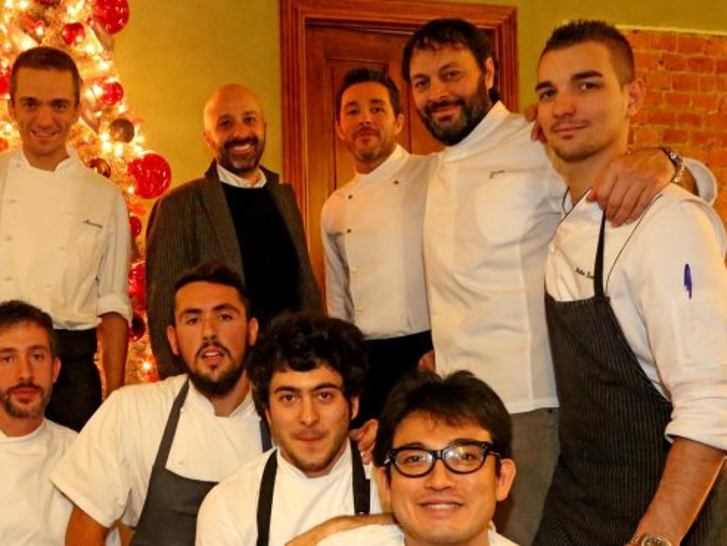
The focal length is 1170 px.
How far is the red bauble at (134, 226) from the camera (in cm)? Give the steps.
Edge pixels: (132, 214), (135, 237)
Real span: about 9.6 cm
Apparent span = sqrt((135 - 132)^2 + (237 - 214)^2) = 23 px
Depth = focal length * real span / apparent span = 1170 * 9.6 / 23 = 488.3 cm
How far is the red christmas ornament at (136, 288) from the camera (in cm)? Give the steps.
Edge pixels: (138, 261), (137, 309)
Real span: about 18.9 cm
Apparent span = sqrt((138 - 137)^2 + (309 - 261)^2) = 48 px
Depth = focal length * real span / apparent span = 1170 * 18.9 / 48 = 460.7 cm
